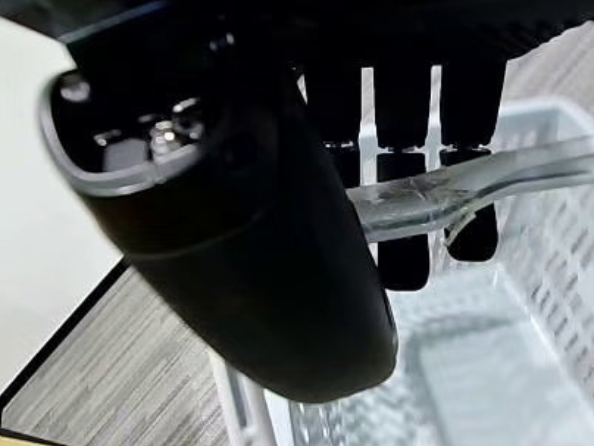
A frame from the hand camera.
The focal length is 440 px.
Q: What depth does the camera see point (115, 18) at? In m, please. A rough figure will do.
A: around 0.06 metres
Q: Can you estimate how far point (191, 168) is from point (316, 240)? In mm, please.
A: around 20 millimetres
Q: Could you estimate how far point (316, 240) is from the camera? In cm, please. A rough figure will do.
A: around 6 centimetres
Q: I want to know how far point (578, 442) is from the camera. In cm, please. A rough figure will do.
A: around 31 centimetres
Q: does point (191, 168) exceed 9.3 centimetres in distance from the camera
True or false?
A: false
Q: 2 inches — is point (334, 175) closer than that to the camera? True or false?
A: false
